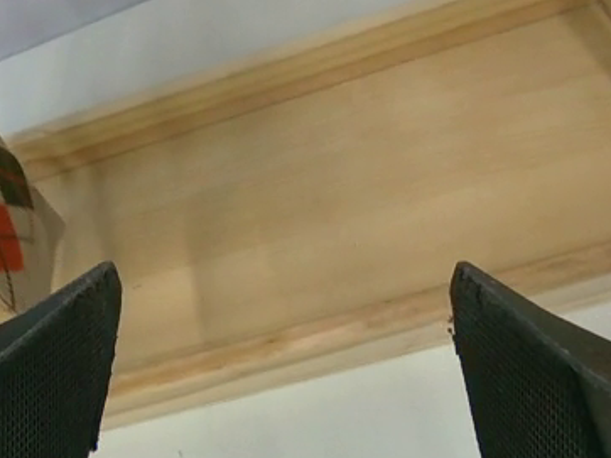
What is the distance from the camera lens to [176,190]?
50.8 cm

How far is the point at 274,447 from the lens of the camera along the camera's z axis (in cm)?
40.4

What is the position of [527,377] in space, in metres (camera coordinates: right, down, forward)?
(0.034, 0.023, 0.103)

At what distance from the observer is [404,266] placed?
1.414 feet

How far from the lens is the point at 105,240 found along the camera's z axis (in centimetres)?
50.3

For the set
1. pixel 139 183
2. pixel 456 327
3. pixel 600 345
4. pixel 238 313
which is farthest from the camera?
pixel 139 183

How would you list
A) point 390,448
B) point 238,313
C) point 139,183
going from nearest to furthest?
point 390,448
point 238,313
point 139,183

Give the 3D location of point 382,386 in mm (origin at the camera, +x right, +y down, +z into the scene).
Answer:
(46, 94, 403)

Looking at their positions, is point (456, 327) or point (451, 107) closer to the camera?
point (456, 327)

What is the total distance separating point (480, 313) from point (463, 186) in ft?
1.083

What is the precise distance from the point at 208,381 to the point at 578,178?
0.867 feet

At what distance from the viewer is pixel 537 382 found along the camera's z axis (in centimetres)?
9.9

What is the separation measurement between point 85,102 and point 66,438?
1.727 ft

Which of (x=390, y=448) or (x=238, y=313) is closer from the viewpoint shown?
(x=390, y=448)

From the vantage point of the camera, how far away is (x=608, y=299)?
387mm

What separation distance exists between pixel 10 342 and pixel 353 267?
34.9 cm

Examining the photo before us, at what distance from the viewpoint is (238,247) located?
1.541 ft

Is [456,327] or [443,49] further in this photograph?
[443,49]

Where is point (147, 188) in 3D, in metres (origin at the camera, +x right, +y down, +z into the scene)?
(-0.124, -0.032, 0.516)

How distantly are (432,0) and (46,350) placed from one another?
433mm

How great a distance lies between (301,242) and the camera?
1.505ft

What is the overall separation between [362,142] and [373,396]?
0.598ft

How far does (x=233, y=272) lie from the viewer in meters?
0.461
